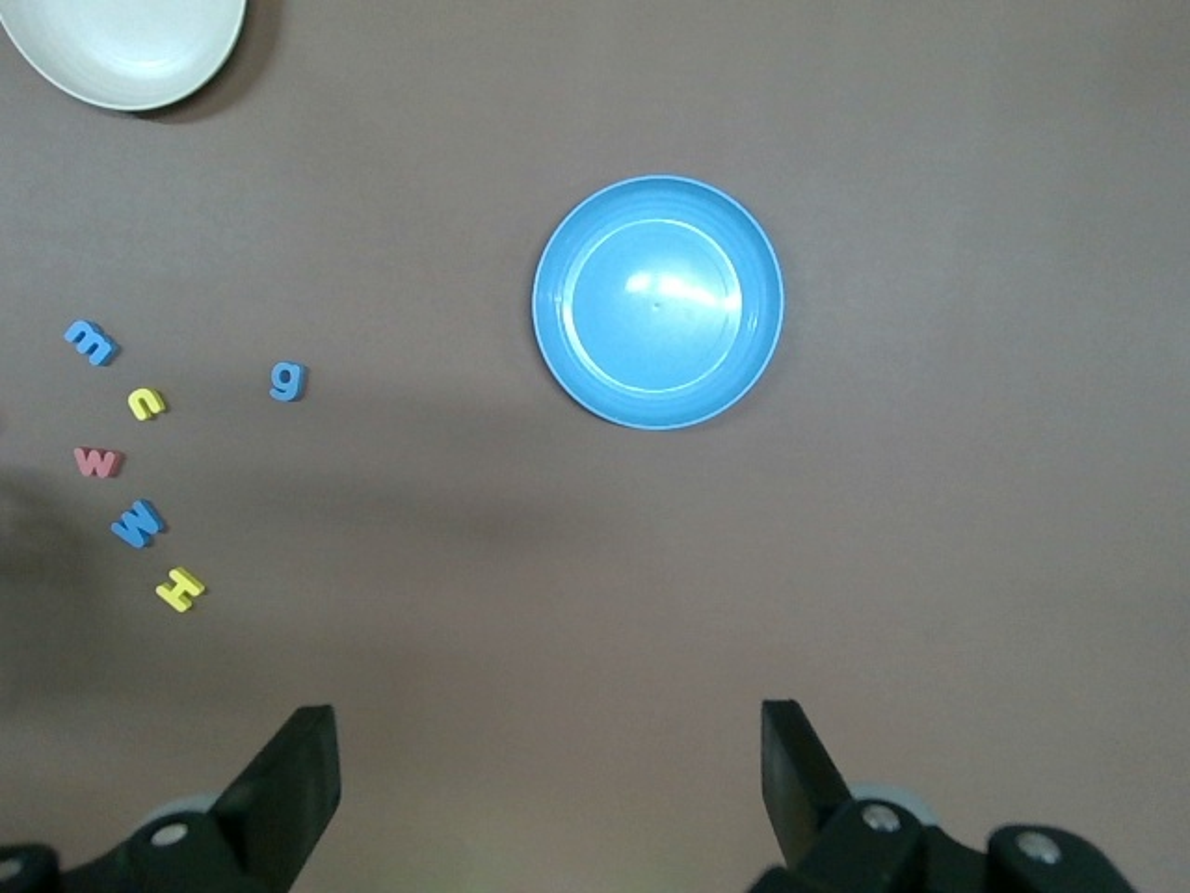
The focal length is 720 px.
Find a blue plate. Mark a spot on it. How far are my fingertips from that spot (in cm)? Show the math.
Where the fingertips would meet: at (551, 711), depth ≈ 16.4 cm
Blue plate: at (659, 296), depth ≈ 58.3 cm
Ahead = object depth - fingertip depth = 58.3 - 16.4 = 41.9 cm
Right of the fingertips ≈ 5.9 cm
Down from the fingertips ≈ -18.3 cm
Total distance = √(ahead² + right² + down²) = √(41.9² + 5.9² + (-18.3)²) = 46.1 cm
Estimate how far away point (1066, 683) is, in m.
0.624
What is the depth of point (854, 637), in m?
0.625
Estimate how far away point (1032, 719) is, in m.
0.630
